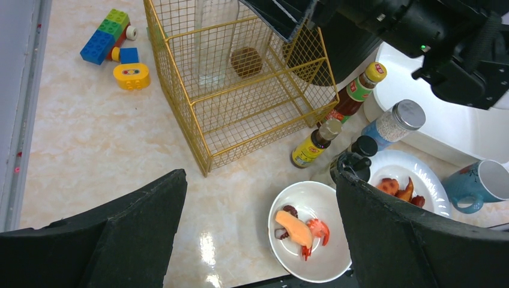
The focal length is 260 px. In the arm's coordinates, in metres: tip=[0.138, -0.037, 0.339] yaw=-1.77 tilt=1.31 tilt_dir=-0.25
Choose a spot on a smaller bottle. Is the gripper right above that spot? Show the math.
Smaller bottle: at (401, 120)
Where the gripper would land: (217, 235)
Offset right in the picture ≈ 0.292 m
Offset up in the picture ≈ 0.182 m
Picture right, in the arm's axes = (cos(yaw), sin(yaw)) = (cos(-1.77), sin(-1.77)) = (-0.198, -0.980)
Picture up, in the arm's axes = (-sin(yaw), cos(yaw)) = (0.980, -0.198)
Move = offset right · picture right + offset up · picture up = 0.292 · (-0.198, -0.980) + 0.182 · (0.980, -0.198) = (0.121, -0.322) m
New position = tip + move = (0.138, -0.037) + (0.121, -0.322) = (0.259, -0.359) m
Distance to move = √(0.121² + (-0.322)²) = 0.344 m
Lined up (within 0.02 m)? 0.344 ≥ 0.02, so no
